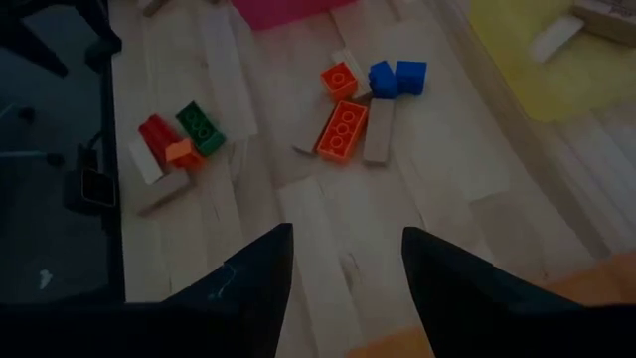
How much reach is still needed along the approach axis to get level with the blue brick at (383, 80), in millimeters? 268 mm more.
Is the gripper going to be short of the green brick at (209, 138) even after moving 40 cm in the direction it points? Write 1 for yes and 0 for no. 0
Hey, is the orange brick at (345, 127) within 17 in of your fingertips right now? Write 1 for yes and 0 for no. 1
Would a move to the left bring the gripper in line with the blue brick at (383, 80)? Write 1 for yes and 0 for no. 0
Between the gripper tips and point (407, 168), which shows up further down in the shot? In the shot, the gripper tips appear further down.
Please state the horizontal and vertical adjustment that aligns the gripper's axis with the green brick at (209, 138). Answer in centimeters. The gripper should go 14 cm left and 3 cm down.
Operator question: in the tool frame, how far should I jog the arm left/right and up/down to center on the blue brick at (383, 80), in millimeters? Aligning the claw with the blue brick at (383, 80) in the gripper frame takes 56 mm right and 35 mm up.
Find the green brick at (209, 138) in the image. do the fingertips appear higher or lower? In the image, the fingertips appear lower than the green brick at (209, 138).
